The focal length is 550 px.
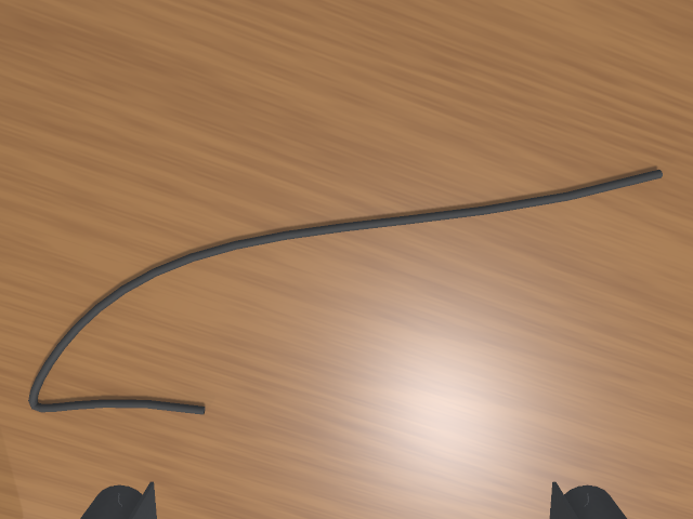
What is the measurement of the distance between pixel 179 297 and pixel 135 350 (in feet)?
0.127

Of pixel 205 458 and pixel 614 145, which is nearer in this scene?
pixel 614 145

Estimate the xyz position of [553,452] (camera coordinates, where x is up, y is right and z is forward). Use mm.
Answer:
(-109, 117, 307)

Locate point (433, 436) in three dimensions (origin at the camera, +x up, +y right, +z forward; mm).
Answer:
(-99, 49, 304)

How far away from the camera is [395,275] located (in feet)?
0.929

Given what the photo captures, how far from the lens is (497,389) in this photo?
0.979ft

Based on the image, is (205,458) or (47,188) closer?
(47,188)

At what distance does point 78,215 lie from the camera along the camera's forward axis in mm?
275

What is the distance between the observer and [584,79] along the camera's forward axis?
0.262m

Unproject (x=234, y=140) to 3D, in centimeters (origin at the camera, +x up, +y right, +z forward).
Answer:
(5.9, -5.5, 26.7)

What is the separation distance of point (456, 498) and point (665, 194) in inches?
7.90

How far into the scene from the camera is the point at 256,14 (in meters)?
0.254

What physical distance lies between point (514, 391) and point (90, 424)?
0.234 metres

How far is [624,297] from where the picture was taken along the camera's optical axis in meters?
0.287

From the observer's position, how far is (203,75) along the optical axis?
0.260 metres

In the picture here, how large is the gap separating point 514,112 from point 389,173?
67mm

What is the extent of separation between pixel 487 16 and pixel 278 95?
0.344 ft

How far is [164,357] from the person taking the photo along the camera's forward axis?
11.51 inches

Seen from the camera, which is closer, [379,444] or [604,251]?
[604,251]

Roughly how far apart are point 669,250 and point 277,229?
20.2cm

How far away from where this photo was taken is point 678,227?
0.279 m
